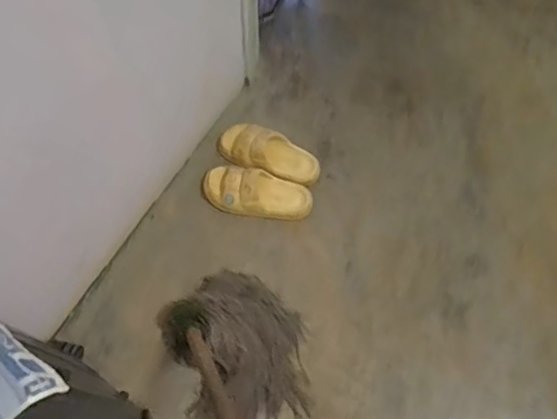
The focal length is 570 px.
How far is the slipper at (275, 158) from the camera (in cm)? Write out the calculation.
Edges: (219, 138), (320, 169)
Actual size across the view ~ 26.9 cm
Size in pixels = sqrt((320 - 219)**2 + (169 - 138)**2) = 106 px
Depth = focal length * actual size / size in pixels = 570 * 26.9 / 106 = 144.7 cm
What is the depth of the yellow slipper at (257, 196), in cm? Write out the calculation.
Edges: (202, 186), (313, 200)
Actual size across the view ~ 27.5 cm
Size in pixels = sqrt((313 - 202)**2 + (200 - 186)**2) = 112 px
Depth = focal length * actual size / size in pixels = 570 * 27.5 / 112 = 140.0 cm
